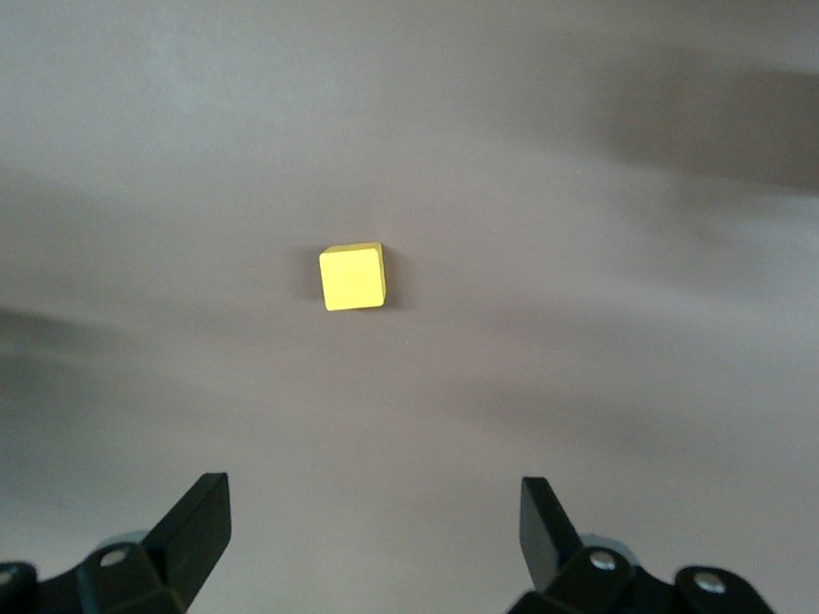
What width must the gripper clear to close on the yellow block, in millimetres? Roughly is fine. Around 53 mm
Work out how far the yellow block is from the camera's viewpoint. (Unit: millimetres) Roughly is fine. Around 417 mm
